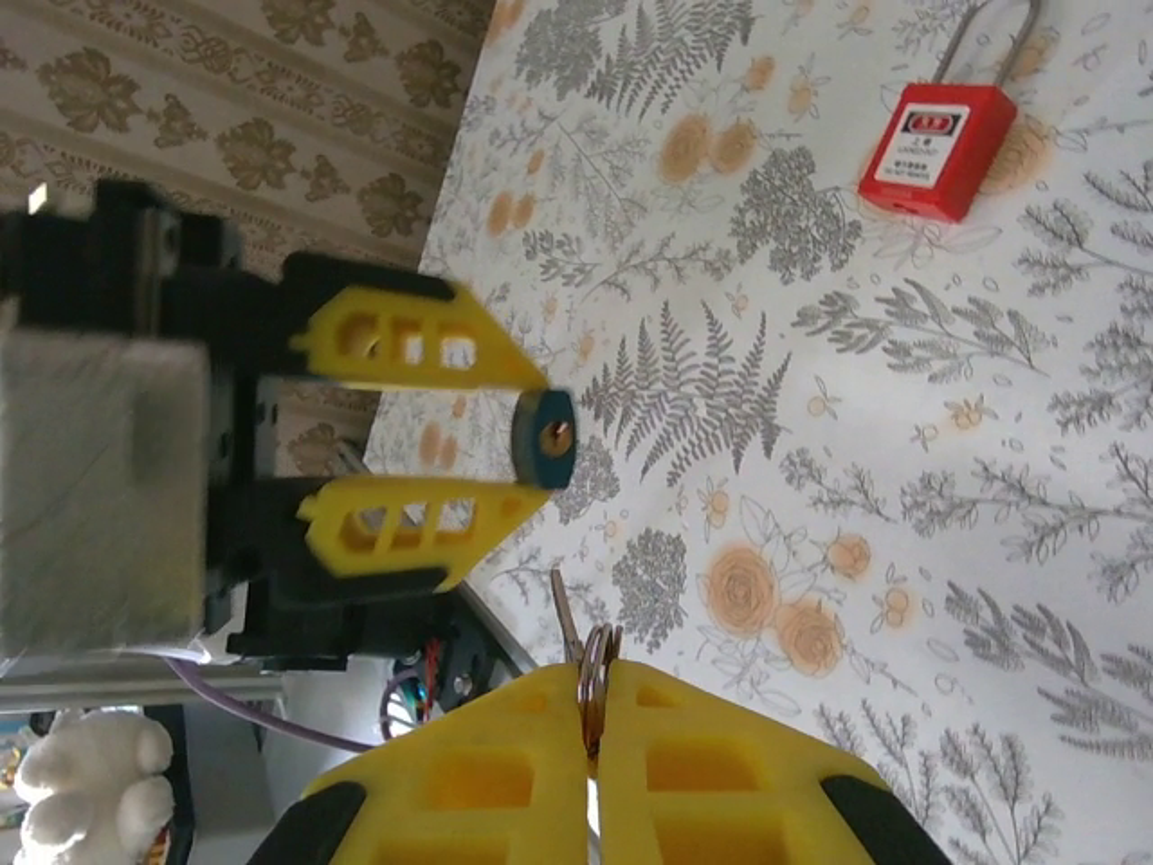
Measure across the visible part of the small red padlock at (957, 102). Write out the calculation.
Actual span ≈ 3.7 cm
Endpoints: (921, 84), (1010, 129)
Apparent span = √((1010 - 921)² + (129 - 84)²) = 100 px
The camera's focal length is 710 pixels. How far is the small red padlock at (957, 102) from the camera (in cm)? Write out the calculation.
Depth = focal length · actual span / apparent span = 710 · 3.7 / 100 = 26.3 cm
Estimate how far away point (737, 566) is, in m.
0.325
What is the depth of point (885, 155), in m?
0.277
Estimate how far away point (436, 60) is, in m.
0.733
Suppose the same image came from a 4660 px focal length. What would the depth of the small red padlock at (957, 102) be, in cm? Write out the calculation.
Depth = focal length · actual span / apparent span = 4660 · 3.7 / 100 = 172.4 cm
